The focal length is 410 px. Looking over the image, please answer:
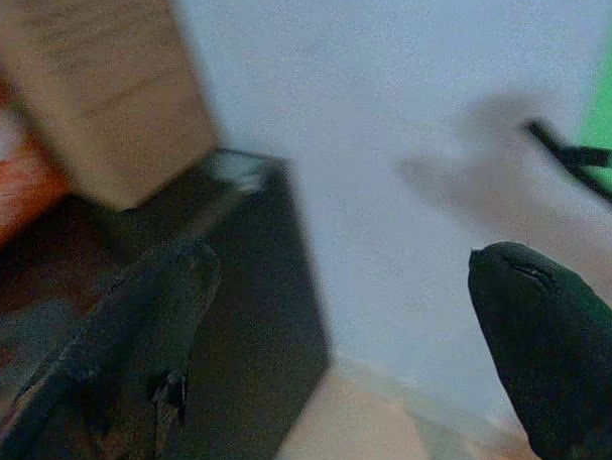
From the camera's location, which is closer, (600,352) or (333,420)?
(600,352)

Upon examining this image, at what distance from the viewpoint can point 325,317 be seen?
2.518ft

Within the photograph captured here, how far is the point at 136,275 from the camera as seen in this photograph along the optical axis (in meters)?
0.076

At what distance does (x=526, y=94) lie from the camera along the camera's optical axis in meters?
0.324

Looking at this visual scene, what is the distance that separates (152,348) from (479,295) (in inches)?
2.84

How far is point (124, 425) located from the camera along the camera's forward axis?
0.203ft

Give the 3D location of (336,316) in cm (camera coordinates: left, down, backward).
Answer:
(-5.9, 17.0, -80.0)

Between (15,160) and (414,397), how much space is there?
2.507 feet

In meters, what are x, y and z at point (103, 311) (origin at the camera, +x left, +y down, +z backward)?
(0.033, 0.013, -0.066)

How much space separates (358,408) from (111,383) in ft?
2.731

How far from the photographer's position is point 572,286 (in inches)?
2.88

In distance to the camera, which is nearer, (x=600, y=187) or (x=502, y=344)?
(x=502, y=344)

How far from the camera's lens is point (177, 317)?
77 millimetres

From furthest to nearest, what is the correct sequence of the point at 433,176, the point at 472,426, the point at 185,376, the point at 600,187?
1. the point at 472,426
2. the point at 433,176
3. the point at 600,187
4. the point at 185,376

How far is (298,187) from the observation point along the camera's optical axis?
1.873ft

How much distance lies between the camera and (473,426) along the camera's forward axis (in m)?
0.764

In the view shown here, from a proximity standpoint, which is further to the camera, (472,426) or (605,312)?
(472,426)

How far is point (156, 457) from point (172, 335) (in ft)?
0.067

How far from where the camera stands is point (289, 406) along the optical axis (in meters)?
0.761

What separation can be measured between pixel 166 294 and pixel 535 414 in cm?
7.1

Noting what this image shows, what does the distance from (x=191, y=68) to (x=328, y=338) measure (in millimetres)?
552

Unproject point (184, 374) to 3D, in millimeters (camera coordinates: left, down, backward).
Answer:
(24, 28, -79)

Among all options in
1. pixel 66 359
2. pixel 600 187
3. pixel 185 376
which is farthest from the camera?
pixel 600 187
